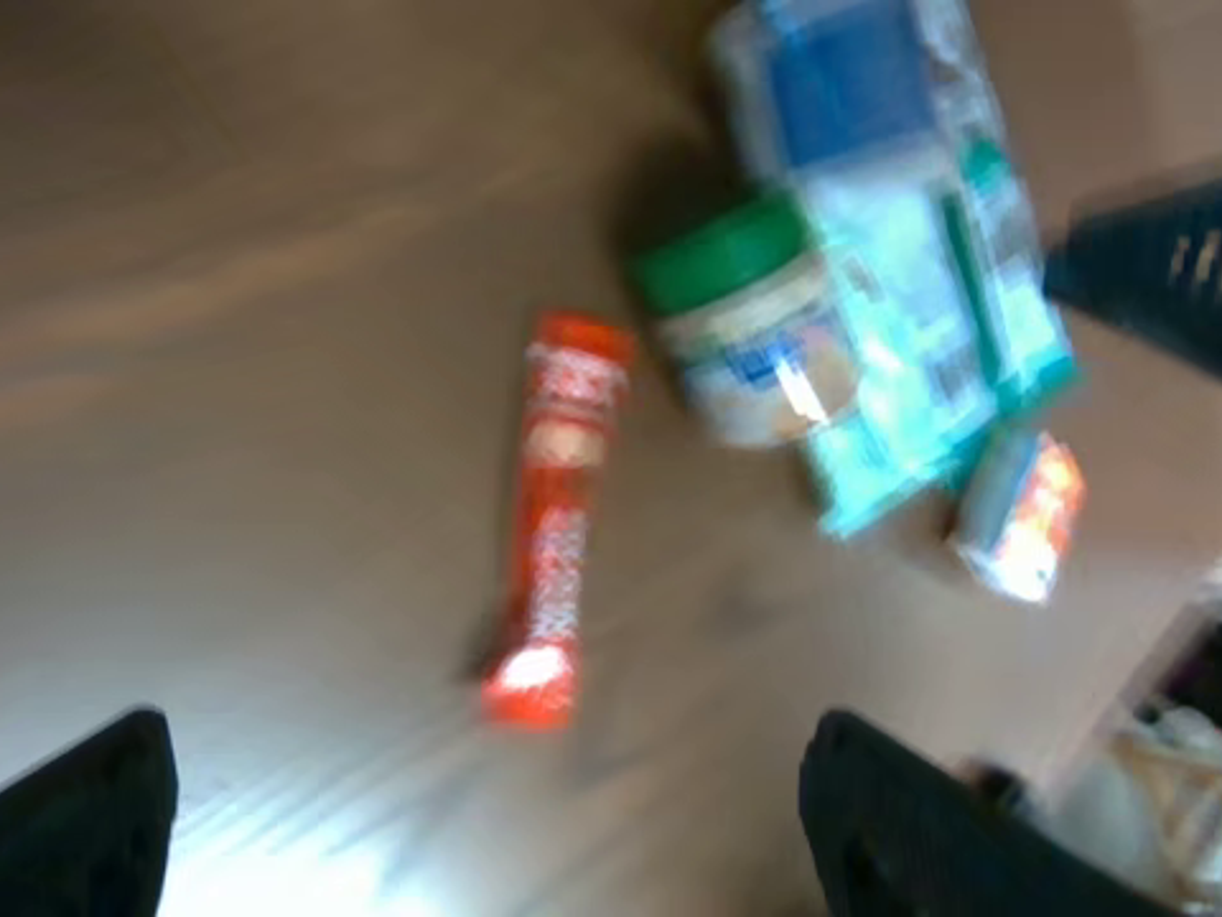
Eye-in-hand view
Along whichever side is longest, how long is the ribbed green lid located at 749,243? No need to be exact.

6 cm

